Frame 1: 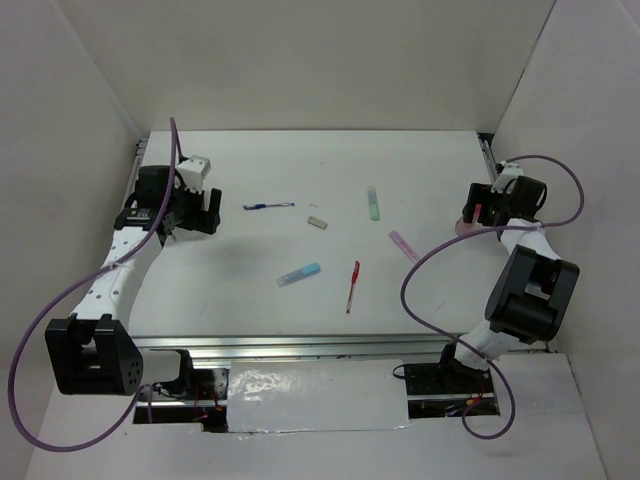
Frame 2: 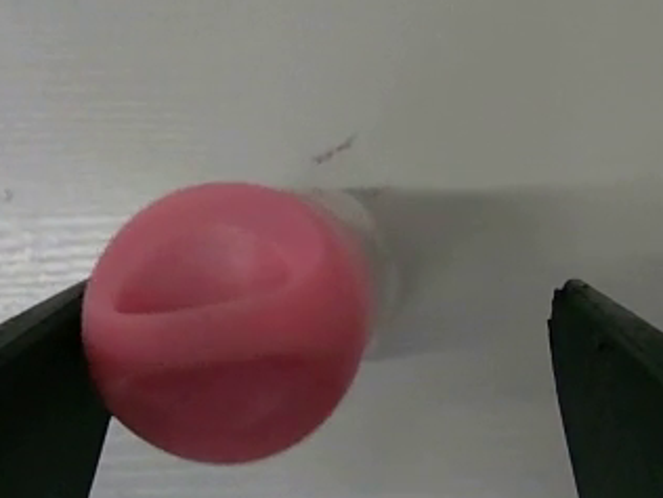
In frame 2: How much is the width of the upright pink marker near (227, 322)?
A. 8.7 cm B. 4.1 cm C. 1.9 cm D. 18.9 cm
B

